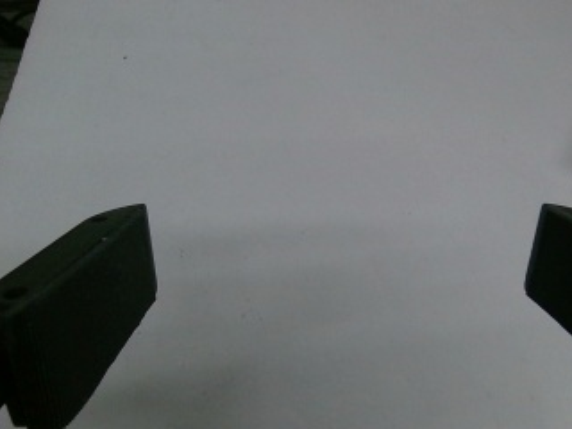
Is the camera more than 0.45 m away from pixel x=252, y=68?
No
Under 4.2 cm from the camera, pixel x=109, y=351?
No
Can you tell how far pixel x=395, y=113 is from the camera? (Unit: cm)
It's roughly 21.5 cm from the lens.
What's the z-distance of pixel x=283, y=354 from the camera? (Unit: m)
Depth: 0.136 m.
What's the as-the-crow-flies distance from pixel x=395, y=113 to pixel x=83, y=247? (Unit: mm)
Roughly 185 mm.
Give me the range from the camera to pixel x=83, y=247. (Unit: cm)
It's 7.3 cm away.
